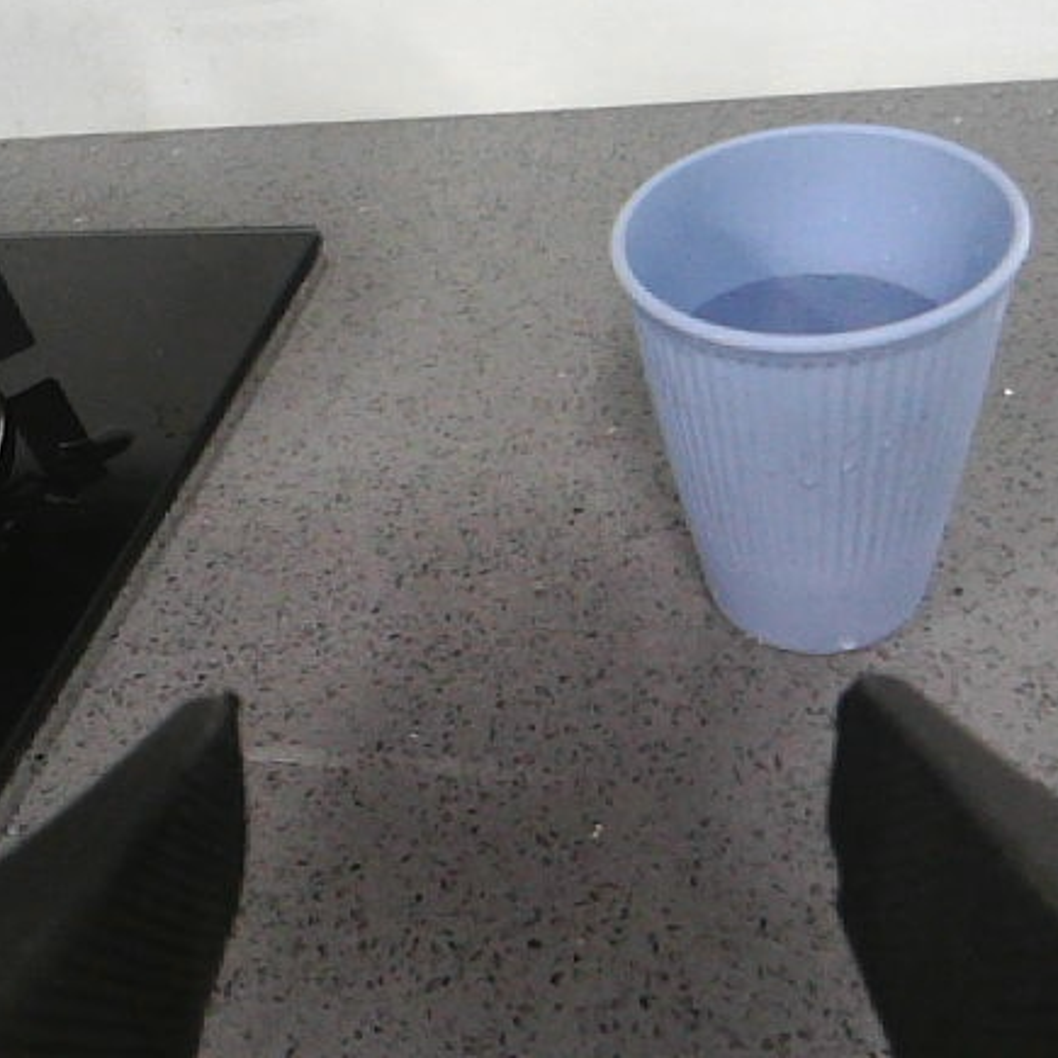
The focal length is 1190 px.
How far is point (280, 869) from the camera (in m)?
0.272
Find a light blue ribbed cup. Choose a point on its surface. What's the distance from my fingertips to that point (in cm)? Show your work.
Where the fingertips would meet: pixel (551, 772), depth ≈ 11.7 cm
Light blue ribbed cup: pixel (818, 273), depth ≈ 28.7 cm
Ahead = object depth - fingertip depth = 28.7 - 11.7 = 17.0 cm
Right of the fingertips ≈ 6.5 cm
Down from the fingertips ≈ -7.4 cm
Straight-line distance = √(ahead² + right² + down²) = √(17.0² + 6.5² + (-7.4)²) = 19.6 cm
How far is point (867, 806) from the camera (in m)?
0.104
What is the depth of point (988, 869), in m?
0.081
